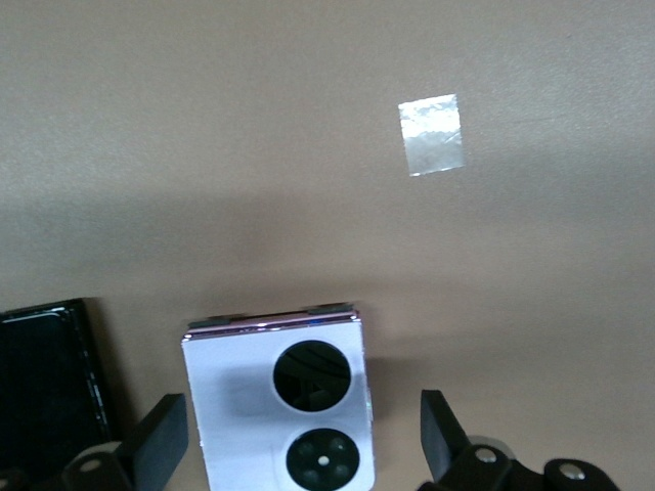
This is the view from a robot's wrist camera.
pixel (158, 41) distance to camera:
153 millimeters.
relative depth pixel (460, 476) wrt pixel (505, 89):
-67 millimeters.
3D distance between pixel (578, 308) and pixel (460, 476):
122 millimeters.
